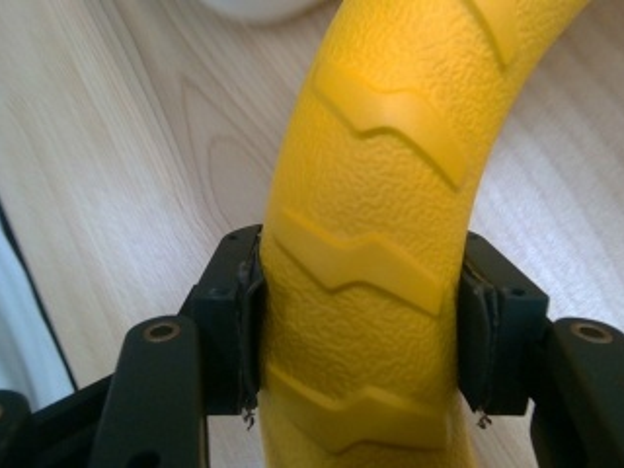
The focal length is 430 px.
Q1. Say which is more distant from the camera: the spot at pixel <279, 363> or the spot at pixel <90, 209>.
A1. The spot at pixel <90, 209>

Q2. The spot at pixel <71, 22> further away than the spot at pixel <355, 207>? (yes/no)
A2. Yes

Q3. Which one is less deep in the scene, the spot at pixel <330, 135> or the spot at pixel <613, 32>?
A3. The spot at pixel <330, 135>

